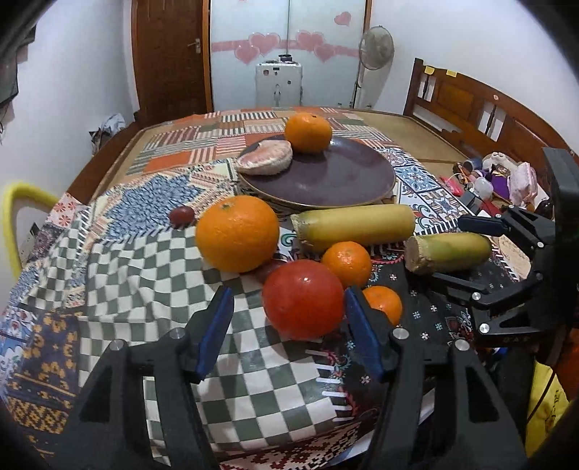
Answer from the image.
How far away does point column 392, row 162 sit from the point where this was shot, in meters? 0.326m.
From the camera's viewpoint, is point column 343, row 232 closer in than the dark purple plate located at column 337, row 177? Yep.
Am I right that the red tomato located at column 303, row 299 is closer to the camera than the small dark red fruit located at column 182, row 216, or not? Yep.
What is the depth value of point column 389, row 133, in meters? 1.003m.
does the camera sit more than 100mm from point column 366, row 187 Yep.
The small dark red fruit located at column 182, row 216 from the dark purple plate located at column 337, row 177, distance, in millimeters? 181mm.
